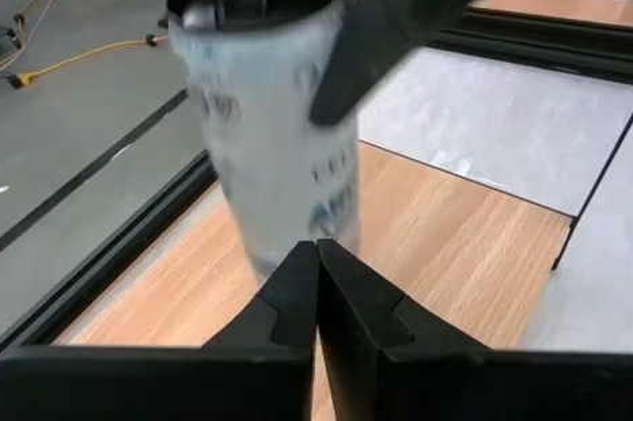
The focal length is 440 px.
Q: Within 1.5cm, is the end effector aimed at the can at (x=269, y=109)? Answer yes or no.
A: No
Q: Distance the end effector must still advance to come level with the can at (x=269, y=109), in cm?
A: 3.4cm
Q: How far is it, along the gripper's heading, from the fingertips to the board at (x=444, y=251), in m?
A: 0.126m
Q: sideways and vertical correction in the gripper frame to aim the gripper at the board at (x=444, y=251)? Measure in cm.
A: Right 8.9cm, down 6.9cm
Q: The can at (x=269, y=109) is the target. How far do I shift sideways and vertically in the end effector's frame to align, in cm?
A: Left 1.0cm, up 3.1cm
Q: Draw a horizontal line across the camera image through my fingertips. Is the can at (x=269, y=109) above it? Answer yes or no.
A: Yes
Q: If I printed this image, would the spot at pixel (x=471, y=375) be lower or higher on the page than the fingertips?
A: Lower
